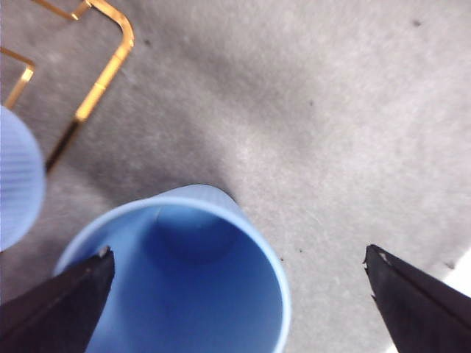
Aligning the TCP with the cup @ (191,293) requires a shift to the left.
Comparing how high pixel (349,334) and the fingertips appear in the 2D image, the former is lower.
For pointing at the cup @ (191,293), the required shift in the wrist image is down.
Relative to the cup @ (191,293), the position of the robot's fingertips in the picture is higher.
